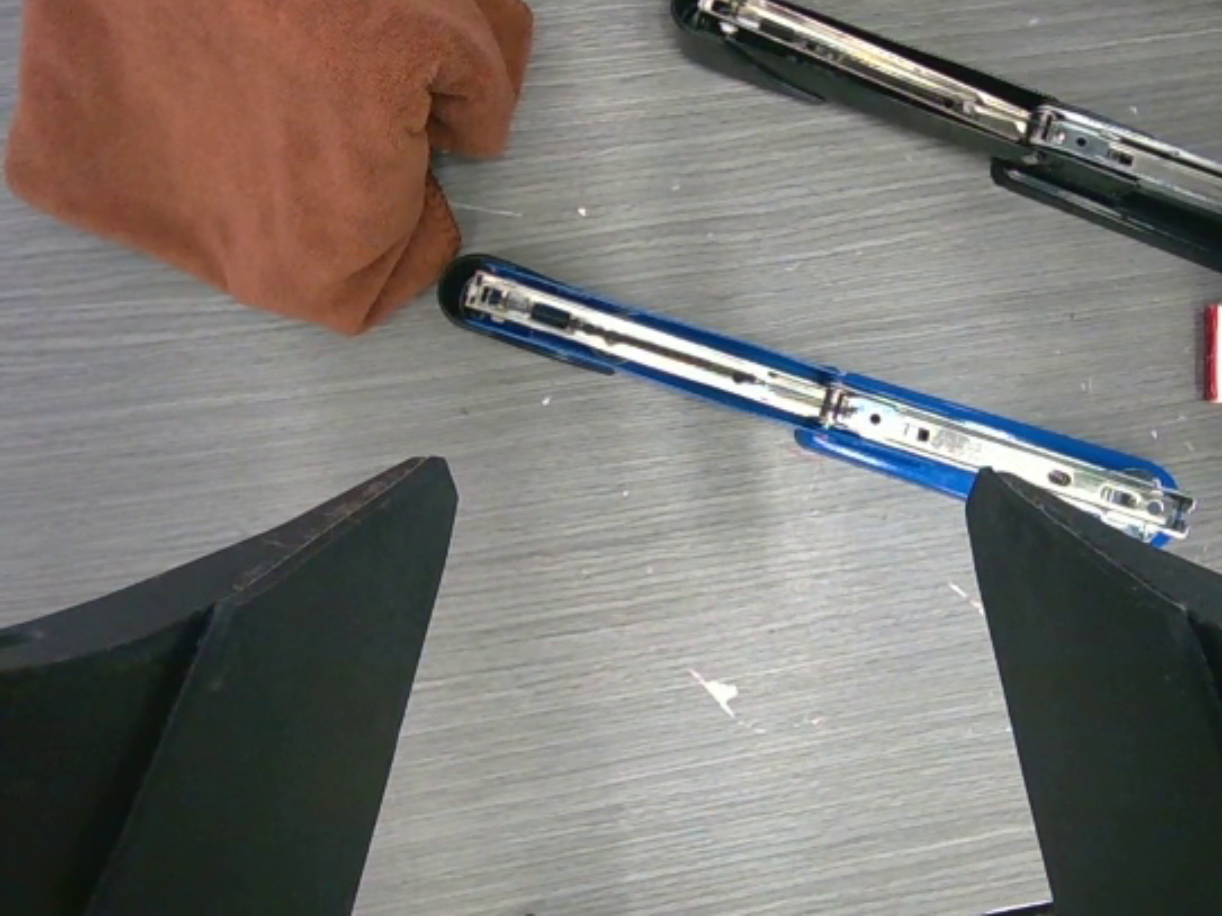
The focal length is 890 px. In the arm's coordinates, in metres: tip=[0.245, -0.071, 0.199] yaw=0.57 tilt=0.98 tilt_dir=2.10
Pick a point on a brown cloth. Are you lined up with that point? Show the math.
Brown cloth: at (253, 43)
Spot straight below the gripper: (674, 470)
Gap right in the image ≈ -0.125 m
Gap up in the image ≈ 0.120 m
Image right, in the arm's axes = (cos(yaw), sin(yaw)) = (cos(0.57), sin(0.57)) = (0.842, 0.540)
Image up, in the arm's axes = (-sin(yaw), cos(yaw)) = (-0.540, 0.842)
Move = gap right * image right + gap up * image up = -0.125 * (0.842, 0.540) + 0.120 * (-0.540, 0.842) = (-0.170, 0.034) m
Goal = tip + move = (0.245, -0.071) + (-0.170, 0.034) = (0.075, -0.037) m
Distance to move = sqrt((-0.170)^2 + 0.034^2) = 0.173 m
Lined up (within 0.02 m)? 0.173 >= 0.02, so no
